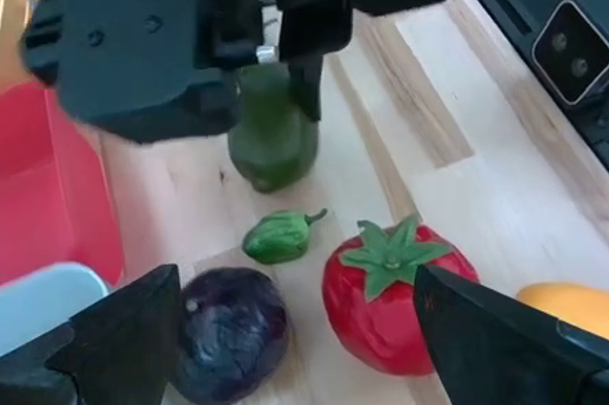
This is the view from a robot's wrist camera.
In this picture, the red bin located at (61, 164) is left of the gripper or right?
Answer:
left
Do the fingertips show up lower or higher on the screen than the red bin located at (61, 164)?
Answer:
lower
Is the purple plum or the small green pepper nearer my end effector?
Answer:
purple plum
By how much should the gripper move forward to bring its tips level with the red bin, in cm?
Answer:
13.1
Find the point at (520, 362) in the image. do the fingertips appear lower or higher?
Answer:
higher
